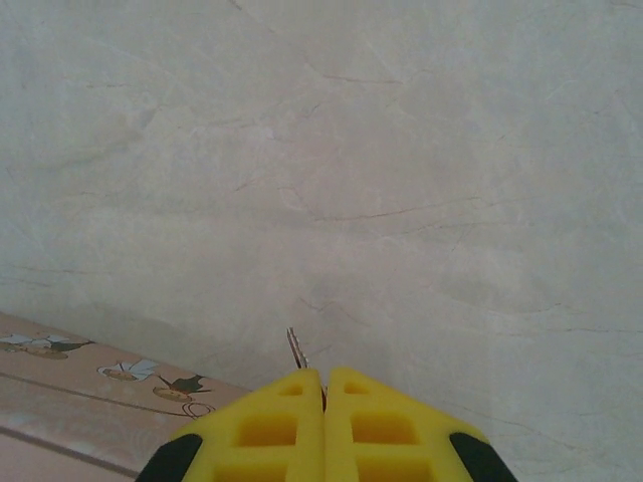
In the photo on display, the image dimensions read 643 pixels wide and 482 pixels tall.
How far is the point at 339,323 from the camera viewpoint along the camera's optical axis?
0.562 feet

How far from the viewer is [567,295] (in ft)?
0.559

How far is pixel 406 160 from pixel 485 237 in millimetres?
50

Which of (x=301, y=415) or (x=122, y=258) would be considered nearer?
(x=301, y=415)

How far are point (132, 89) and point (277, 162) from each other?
80mm

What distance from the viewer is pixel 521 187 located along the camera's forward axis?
0.583ft

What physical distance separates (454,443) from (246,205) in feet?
0.456

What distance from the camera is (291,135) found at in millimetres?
184

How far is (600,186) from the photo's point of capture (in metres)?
0.177

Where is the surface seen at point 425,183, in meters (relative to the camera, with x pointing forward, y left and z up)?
(0.179, -0.049, 0.027)

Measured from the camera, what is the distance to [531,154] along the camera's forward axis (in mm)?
180

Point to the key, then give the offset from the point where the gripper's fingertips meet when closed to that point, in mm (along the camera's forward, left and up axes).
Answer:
[295,350], offset (77, 11, -12)

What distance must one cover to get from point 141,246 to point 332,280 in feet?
0.288

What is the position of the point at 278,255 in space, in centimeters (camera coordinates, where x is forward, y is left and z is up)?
(17.6, 1.7, -0.6)

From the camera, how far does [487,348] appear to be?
168 millimetres

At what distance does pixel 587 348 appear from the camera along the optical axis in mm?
167
